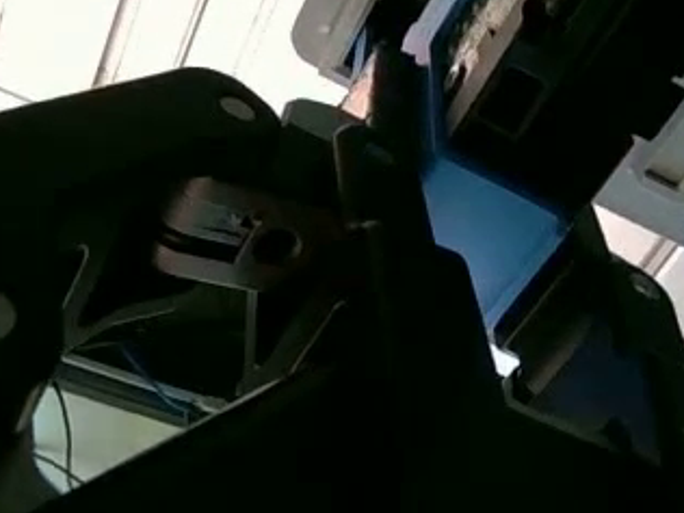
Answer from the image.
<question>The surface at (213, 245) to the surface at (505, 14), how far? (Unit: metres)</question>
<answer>0.051 m</answer>
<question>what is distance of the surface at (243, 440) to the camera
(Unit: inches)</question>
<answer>2.9 in</answer>
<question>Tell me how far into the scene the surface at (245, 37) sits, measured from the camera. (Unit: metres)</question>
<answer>0.269 m</answer>
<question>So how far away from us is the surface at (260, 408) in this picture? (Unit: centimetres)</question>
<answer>7.8 cm</answer>
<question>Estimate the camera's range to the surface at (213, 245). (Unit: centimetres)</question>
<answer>10.6 cm</answer>
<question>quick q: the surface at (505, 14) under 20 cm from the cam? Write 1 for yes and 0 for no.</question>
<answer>1</answer>
